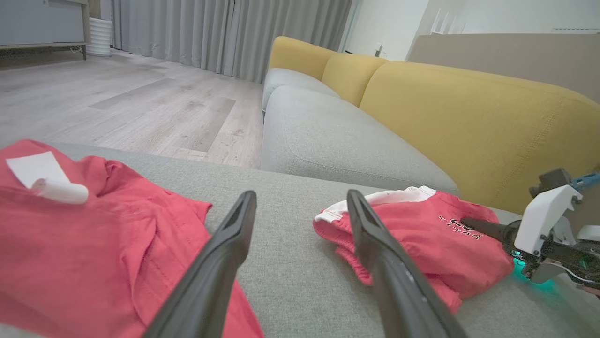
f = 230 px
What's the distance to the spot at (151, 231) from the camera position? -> 17.0 cm
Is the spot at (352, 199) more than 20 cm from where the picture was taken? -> no
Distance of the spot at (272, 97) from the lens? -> 128.7 cm
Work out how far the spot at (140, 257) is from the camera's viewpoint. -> 14.8 cm
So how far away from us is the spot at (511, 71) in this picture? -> 93.2 cm
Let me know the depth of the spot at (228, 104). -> 194.3 cm
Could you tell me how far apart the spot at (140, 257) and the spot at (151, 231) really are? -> 2.6 cm
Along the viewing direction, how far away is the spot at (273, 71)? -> 212.1 cm
